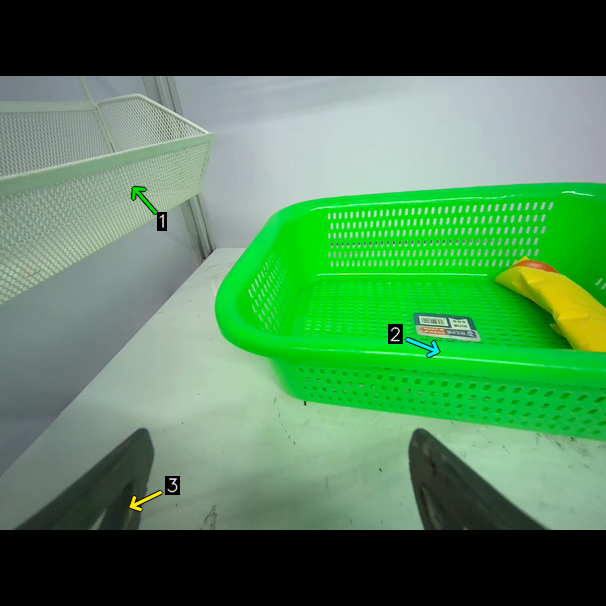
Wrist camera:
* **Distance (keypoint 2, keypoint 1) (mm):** 225
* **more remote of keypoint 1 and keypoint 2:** keypoint 1
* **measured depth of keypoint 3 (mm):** 79
